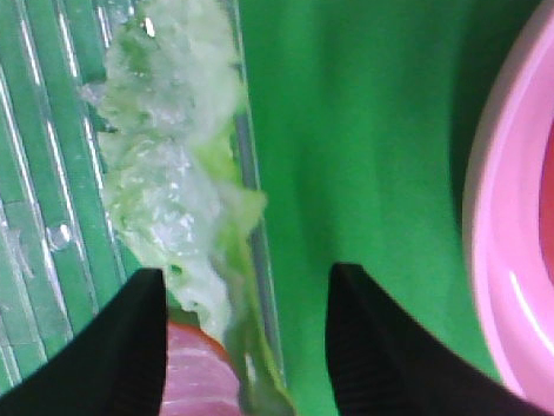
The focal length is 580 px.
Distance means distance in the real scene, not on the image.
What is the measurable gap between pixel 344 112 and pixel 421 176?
33 millimetres

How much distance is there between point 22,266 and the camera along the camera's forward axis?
190 millimetres

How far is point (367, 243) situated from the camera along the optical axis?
0.19 m

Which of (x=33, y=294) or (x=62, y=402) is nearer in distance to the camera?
(x=62, y=402)

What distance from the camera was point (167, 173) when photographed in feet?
0.58

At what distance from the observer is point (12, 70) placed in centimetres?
16.4

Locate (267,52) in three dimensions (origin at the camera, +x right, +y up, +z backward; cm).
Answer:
(-0.3, 4.5, -16.6)

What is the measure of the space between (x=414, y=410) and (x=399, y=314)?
0.03m

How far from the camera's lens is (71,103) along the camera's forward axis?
16.9 centimetres

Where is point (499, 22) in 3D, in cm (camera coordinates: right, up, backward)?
(6.3, 5.3, -16.6)

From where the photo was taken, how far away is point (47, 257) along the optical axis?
18.9 cm

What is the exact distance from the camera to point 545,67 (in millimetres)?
158

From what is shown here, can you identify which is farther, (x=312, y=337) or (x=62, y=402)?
(x=312, y=337)

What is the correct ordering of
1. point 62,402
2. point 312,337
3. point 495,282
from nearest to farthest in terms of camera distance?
1. point 62,402
2. point 495,282
3. point 312,337

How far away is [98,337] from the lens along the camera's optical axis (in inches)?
3.52

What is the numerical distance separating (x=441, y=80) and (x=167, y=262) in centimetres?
10.1

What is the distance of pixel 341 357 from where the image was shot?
0.364 ft

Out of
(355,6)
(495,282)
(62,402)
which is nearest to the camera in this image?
(62,402)

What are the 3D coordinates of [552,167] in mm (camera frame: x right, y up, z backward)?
(78, 12, -171)

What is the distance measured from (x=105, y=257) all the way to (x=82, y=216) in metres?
0.02

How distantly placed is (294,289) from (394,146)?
58 millimetres

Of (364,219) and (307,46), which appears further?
(364,219)

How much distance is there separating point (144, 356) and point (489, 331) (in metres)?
0.10
